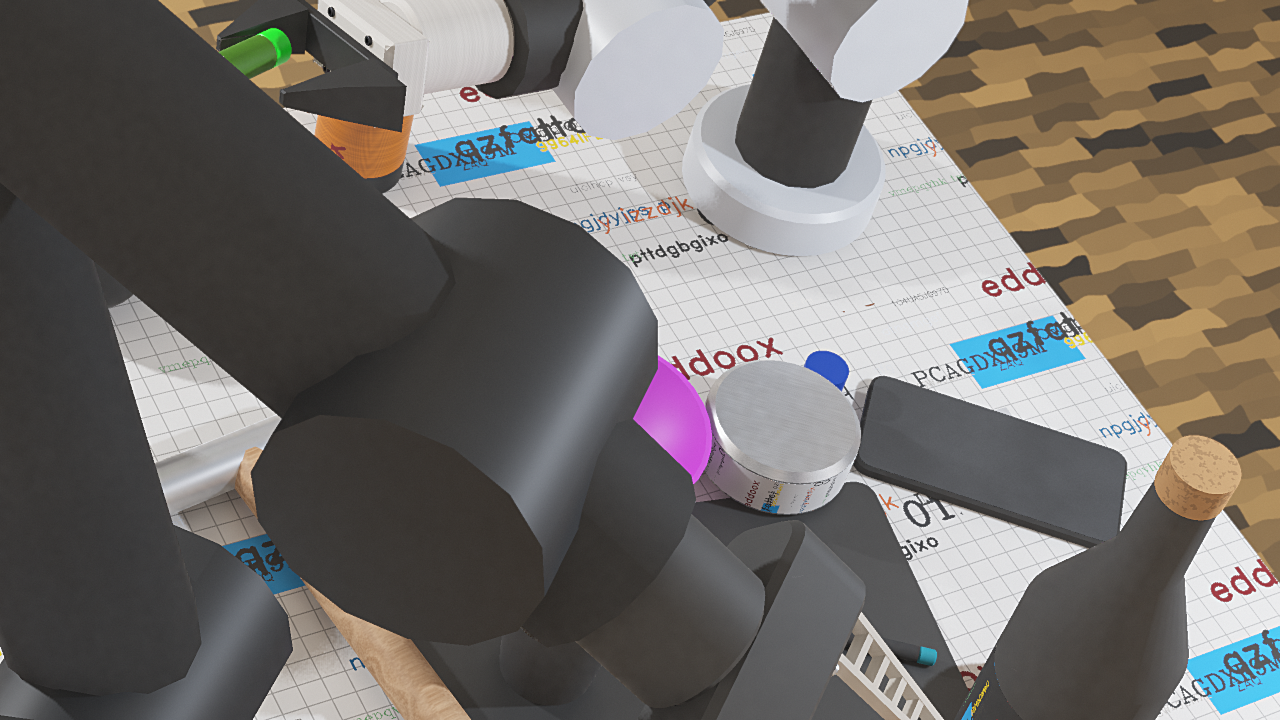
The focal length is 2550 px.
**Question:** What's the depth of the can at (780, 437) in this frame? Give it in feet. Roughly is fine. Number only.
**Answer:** 4

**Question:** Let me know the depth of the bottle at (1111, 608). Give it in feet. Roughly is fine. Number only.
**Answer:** 3

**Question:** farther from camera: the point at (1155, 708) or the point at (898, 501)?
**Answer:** point at (898, 501)

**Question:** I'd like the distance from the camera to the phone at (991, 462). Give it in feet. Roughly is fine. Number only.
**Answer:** 5

